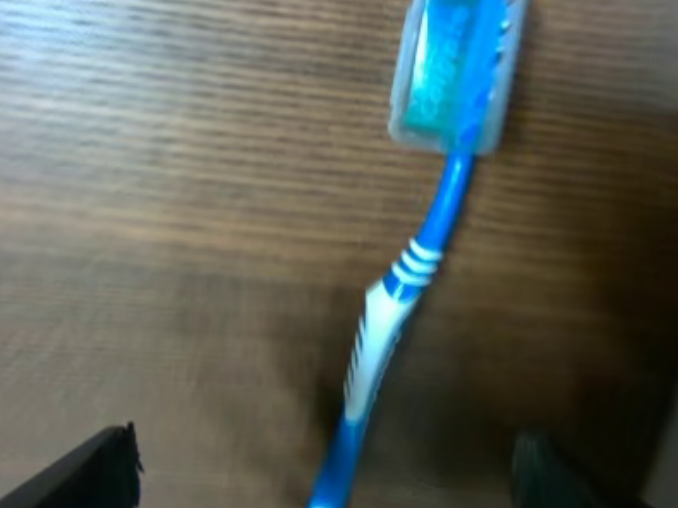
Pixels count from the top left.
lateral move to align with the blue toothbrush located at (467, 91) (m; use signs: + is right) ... 0.030
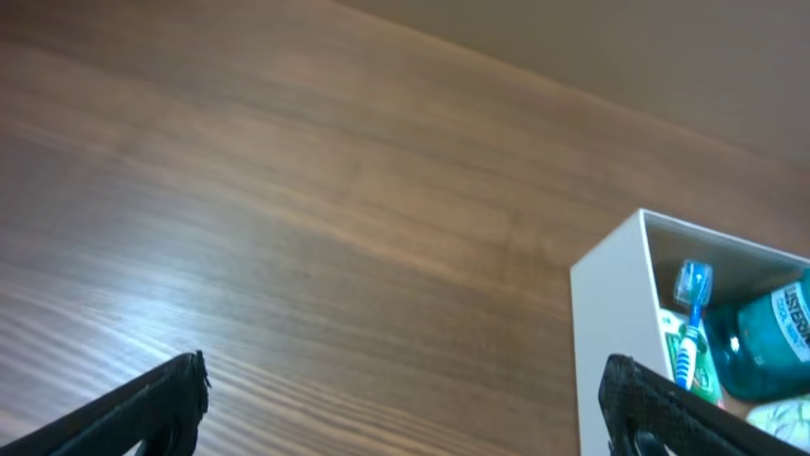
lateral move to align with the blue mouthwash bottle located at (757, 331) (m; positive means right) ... 0.293
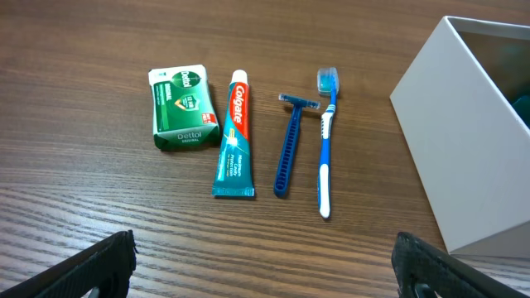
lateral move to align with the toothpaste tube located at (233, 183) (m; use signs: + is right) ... -0.027
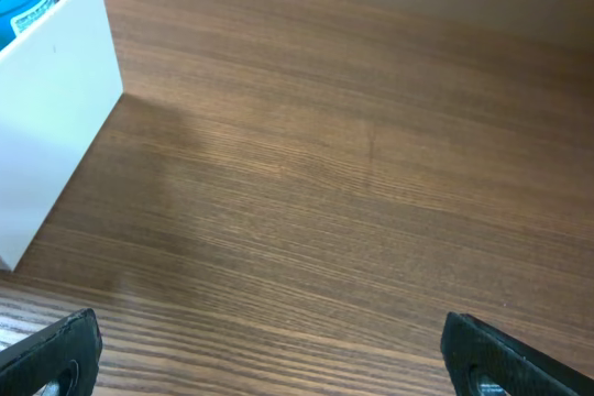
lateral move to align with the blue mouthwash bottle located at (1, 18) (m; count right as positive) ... -0.170
